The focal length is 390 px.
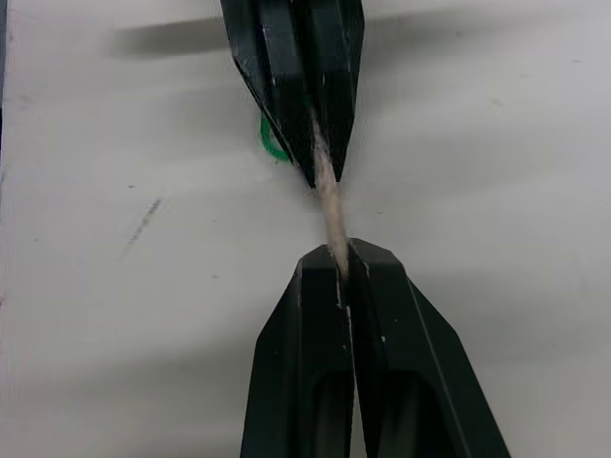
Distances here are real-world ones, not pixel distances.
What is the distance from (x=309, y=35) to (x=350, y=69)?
0.043ft

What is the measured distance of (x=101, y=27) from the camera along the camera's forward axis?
14.4 centimetres

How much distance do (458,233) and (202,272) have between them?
0.254 ft

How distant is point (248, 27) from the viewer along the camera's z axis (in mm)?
92

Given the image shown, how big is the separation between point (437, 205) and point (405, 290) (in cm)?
5.7

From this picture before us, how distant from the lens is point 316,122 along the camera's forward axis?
0.323 ft

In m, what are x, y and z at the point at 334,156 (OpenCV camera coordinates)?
(0.008, -0.020, 0.105)

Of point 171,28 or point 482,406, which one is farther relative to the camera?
point 171,28

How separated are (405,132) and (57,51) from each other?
130 mm

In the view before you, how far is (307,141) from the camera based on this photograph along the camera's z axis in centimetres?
10.2

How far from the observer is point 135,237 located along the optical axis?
11.3 cm

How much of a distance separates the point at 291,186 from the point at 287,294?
52 millimetres

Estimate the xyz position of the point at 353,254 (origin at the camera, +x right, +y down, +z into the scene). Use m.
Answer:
(0.011, 0.006, 0.087)

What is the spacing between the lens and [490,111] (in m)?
0.134

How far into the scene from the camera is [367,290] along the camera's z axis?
0.071m

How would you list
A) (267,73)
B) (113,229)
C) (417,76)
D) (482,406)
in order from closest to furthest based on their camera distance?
(482,406)
(267,73)
(113,229)
(417,76)

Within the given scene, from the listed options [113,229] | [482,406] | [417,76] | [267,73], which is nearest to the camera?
[482,406]

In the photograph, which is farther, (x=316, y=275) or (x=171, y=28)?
(x=171, y=28)

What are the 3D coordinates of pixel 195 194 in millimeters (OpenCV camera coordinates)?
(-34, -11, 118)

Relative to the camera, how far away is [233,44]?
93mm

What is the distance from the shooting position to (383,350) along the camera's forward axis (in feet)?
0.200

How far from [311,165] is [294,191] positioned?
1.6cm

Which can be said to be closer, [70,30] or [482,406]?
[482,406]
